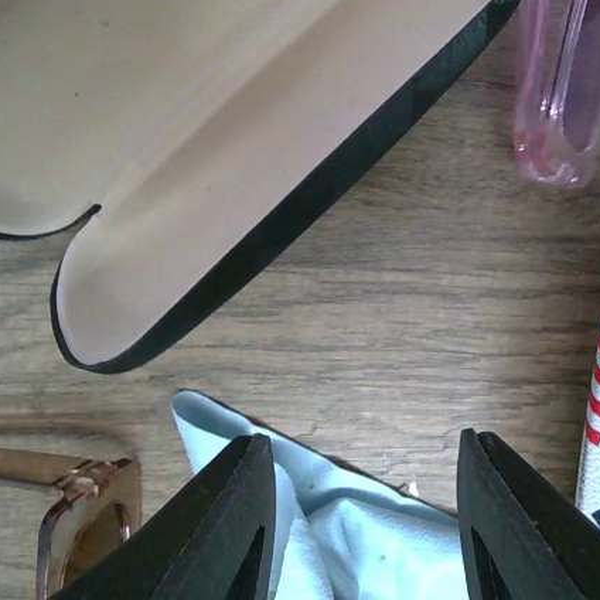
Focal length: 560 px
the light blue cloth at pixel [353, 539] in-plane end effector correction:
Left 0.004 m, down 0.087 m
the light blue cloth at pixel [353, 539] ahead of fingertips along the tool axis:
0.055 m
